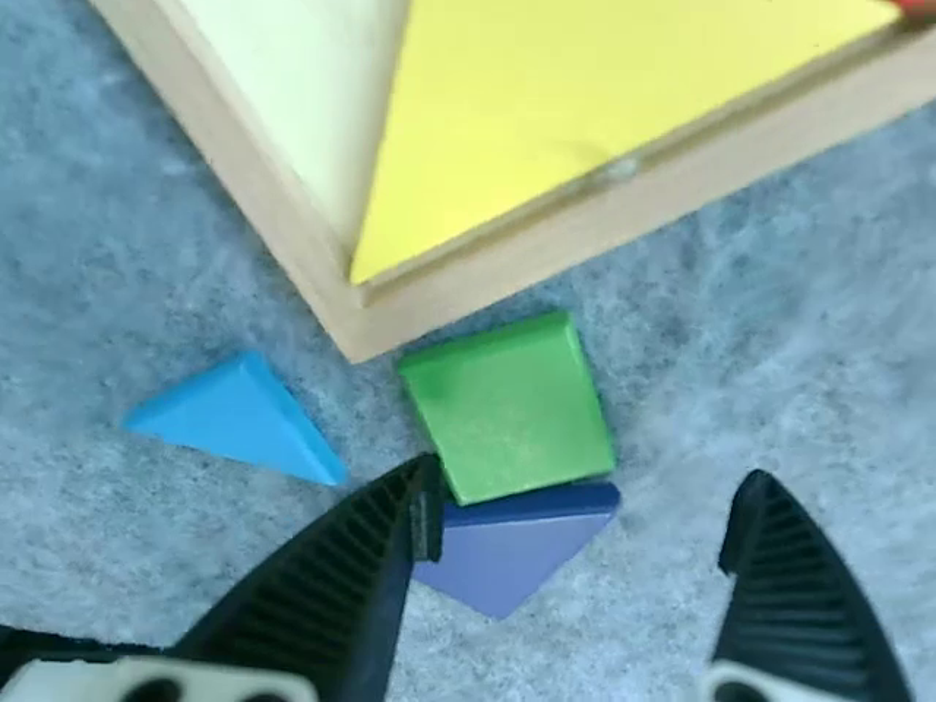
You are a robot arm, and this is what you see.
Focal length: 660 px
Prompt: Check whether the width of the green square at (x=505, y=398) is under 2 cm. Reply YES or NO.
Response: NO.

Prompt: Can you tell how far the yellow triangle at (x=518, y=95) is from the camera?
Response: Around 10 cm.

Prompt: Tell me how far into the scene the green square at (x=505, y=398) sits, measured from the camera.
Response: Around 13 cm.

